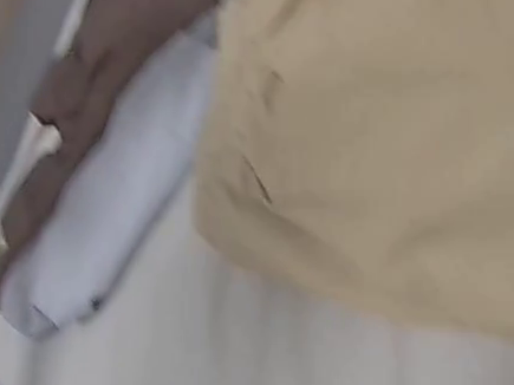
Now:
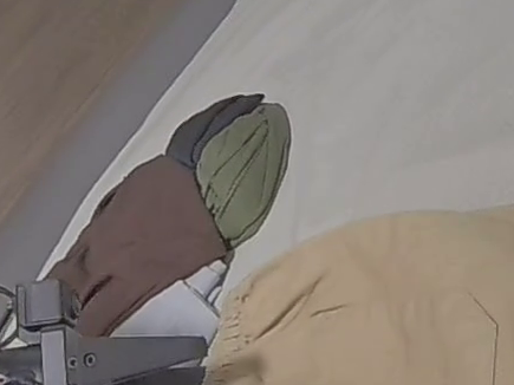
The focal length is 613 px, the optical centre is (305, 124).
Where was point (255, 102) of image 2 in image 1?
out of view
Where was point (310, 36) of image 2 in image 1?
out of view
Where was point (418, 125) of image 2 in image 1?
out of view
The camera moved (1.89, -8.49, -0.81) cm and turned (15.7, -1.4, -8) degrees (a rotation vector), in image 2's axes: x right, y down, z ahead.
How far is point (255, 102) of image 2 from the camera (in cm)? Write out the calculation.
In image 1: out of view, so can't triangulate
Depth by eye ≈ 66.9 cm
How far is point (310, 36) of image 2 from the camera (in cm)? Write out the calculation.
In image 1: out of view, so can't triangulate
Depth by eye ≈ 76.8 cm
